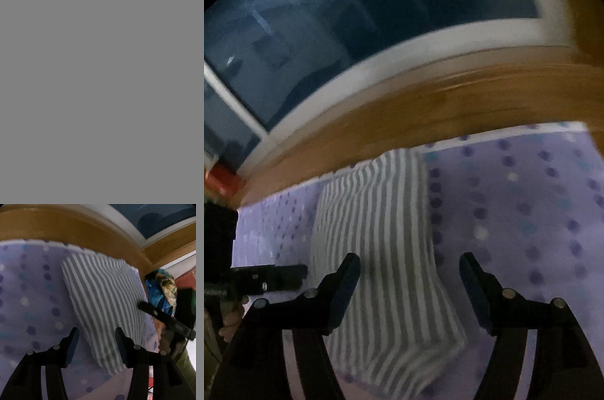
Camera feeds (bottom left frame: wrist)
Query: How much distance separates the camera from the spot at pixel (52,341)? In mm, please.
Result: 91 mm
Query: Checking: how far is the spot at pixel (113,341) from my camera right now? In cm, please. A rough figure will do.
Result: 14 cm
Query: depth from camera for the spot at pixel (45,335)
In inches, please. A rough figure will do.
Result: 3 in
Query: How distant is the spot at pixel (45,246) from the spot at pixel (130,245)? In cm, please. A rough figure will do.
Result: 20 cm
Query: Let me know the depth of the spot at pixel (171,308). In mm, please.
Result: 411 mm
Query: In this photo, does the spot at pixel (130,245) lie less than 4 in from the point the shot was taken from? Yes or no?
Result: no
